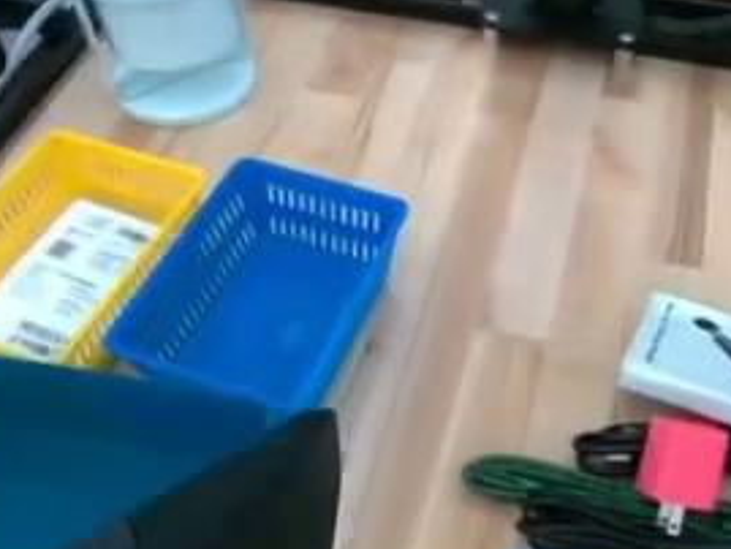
Prompt: For this image, is the camera closer to the spot at pixel [460, 452] or not, when compared with the spot at pixel [58, 281]?
Response: yep

Prompt: Checking: how far is the spot at pixel [1, 362] from my camera right now?
Response: 46 centimetres

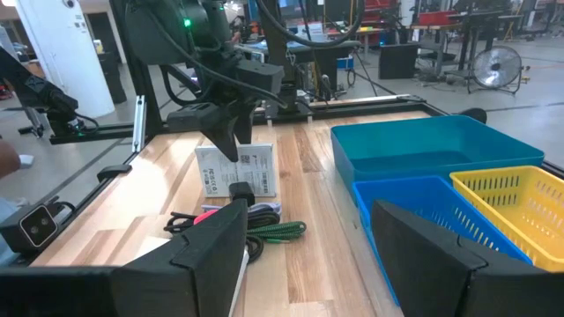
Prompt: For this image, is the camera closer to the spot at pixel [421, 223] or not, when compared with the spot at pixel [495, 158]?
Response: yep

Prompt: Checking: how far is the spot at pixel [80, 209] from my camera right now?
Response: 46 centimetres

